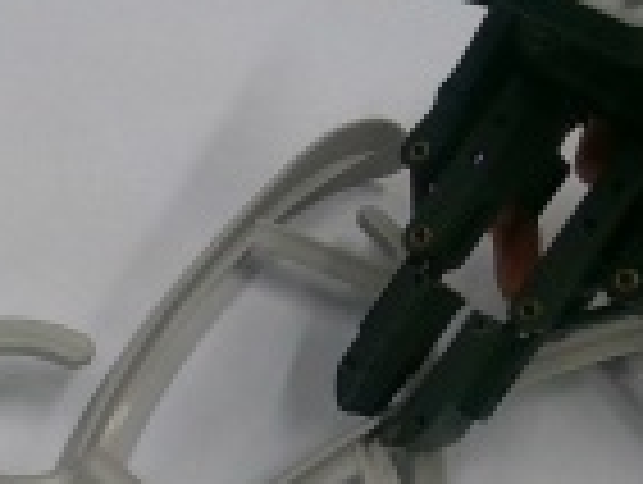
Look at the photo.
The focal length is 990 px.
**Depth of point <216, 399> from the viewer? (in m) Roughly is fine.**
0.28 m

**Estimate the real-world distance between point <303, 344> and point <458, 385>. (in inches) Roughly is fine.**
3 in

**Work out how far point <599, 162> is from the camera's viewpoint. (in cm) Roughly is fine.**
25 cm

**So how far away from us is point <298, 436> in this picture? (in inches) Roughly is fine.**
11 in

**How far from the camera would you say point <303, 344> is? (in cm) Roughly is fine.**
30 cm

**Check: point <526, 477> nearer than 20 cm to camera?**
Nope

